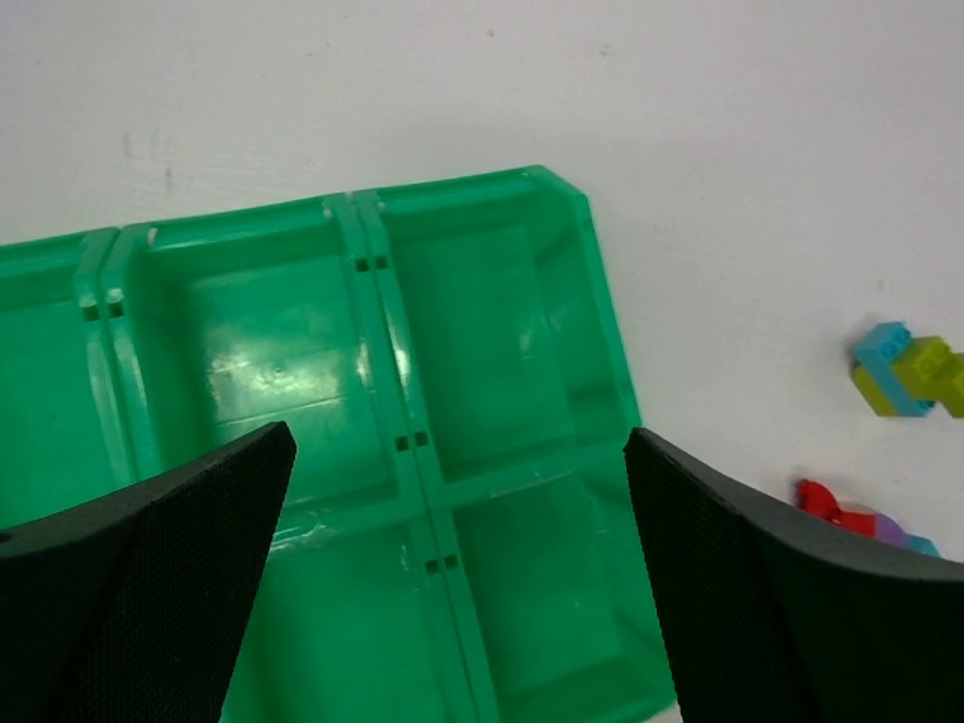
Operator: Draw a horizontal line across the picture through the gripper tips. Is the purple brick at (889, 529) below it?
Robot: Yes.
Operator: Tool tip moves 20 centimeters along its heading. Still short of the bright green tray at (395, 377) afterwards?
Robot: No.
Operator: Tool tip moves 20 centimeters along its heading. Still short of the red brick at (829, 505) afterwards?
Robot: No.
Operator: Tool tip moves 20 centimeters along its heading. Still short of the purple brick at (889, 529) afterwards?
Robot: No.
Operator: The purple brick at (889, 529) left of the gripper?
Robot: No.
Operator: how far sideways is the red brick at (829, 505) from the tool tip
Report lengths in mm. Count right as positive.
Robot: 241
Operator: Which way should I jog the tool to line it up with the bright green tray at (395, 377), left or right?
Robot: left
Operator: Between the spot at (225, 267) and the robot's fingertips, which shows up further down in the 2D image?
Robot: The robot's fingertips.
